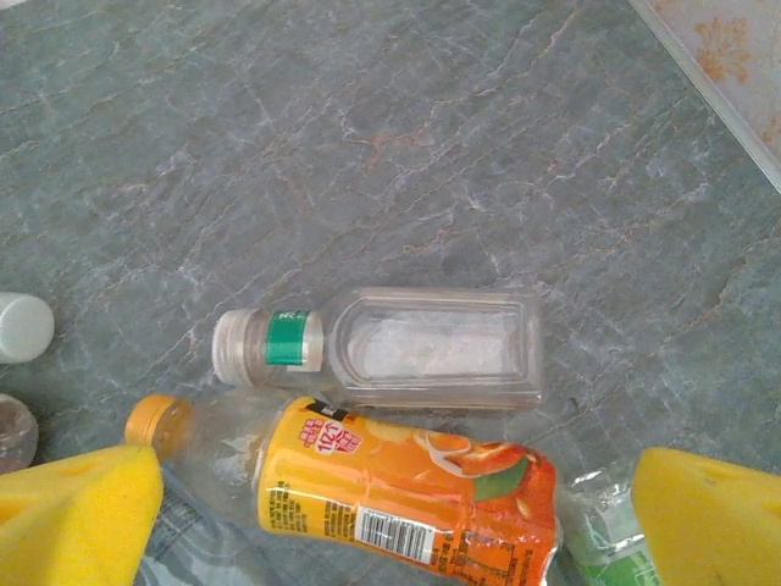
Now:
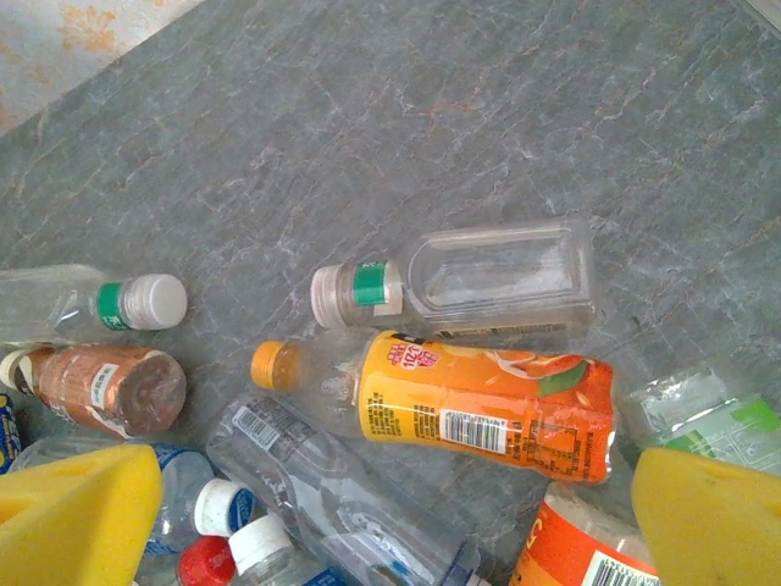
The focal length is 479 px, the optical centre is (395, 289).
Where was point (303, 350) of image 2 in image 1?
[196, 412]
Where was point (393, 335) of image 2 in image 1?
[309, 405]
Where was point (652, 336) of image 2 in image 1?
[589, 420]
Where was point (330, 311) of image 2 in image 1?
[233, 366]
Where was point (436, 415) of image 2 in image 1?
[352, 514]
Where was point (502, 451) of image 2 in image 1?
[426, 561]
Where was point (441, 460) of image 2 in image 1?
[351, 552]
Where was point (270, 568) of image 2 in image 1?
out of view
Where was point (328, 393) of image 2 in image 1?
[221, 474]
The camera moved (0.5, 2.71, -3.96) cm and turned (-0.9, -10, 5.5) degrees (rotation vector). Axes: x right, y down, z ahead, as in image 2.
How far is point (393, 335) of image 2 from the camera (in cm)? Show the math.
Match in image 1: (309, 405)
Lens distortion: small
Corrected for the turn = (309, 405) rotated by (0.9, 10, -5.5) degrees = (404, 399)
Parallax in y = 399 - 335 = 64 px
Pixels from centre = 399 - 289 = 110 px
Depth = (focal length * move down - pixels from centre * move ahead) / parallax = (479 * 2.71 - 110 * (-3.96)) / 64 = (1298.09 - (-435.6)) / 64 = 1733.69 / 64 = 27.1 cm
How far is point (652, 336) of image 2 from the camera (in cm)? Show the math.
Match in image 1: (589, 420)
Lens distortion: small
Corrected for the turn = (589, 420) rotated by (0.9, 10, -5.5) degrees = (707, 399)
Parallax in y = 399 - 336 = 63 px
Pixels from centre = 399 - 289 = 110 px
Depth = (focal length * move down - pixels from centre * move ahead) / parallax = (479 * 2.71 - 110 * (-3.96)) / 63 = (1298.09 - (-435.6)) / 63 = 1733.69 / 63 = 27.5 cm
